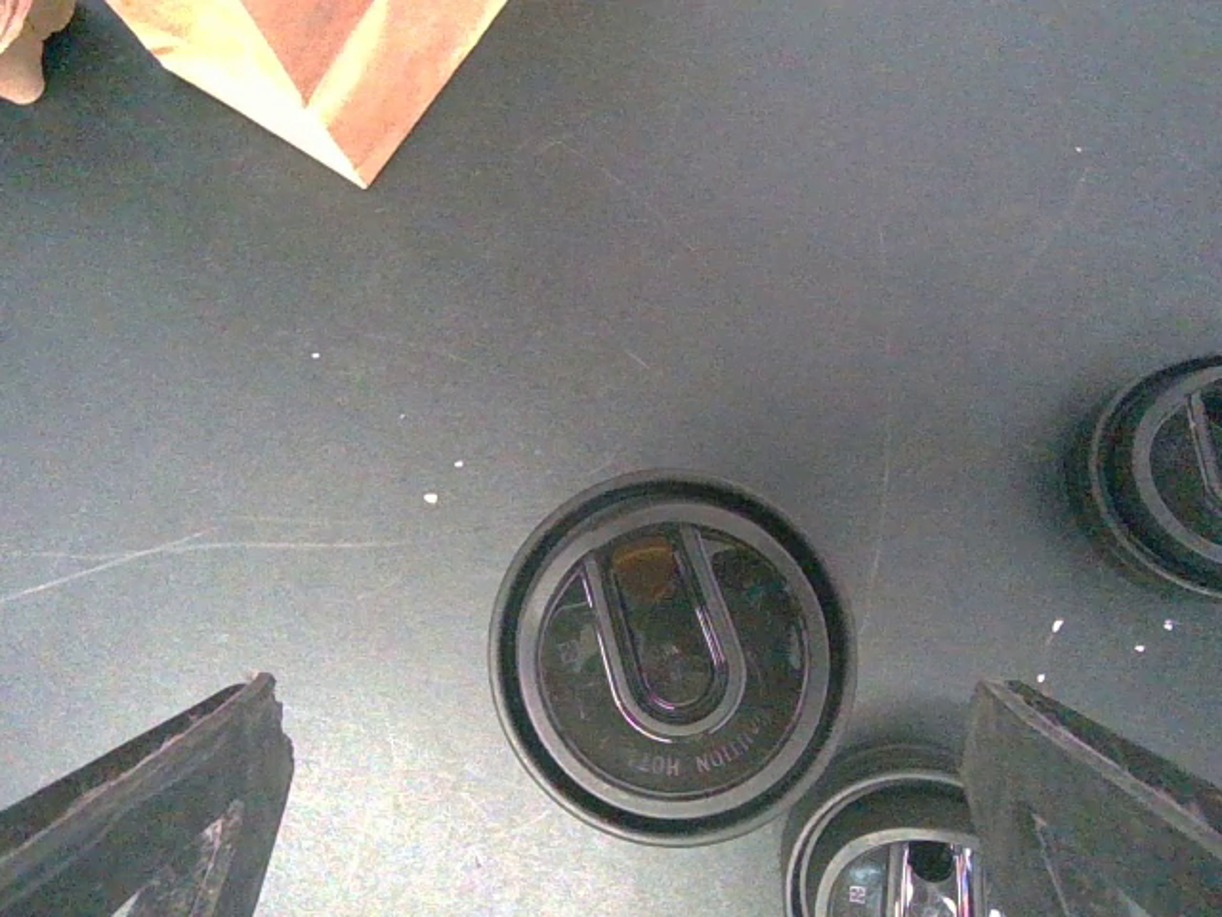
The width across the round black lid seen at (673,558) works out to 84 millimeters.
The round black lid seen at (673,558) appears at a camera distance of 176 millimeters.
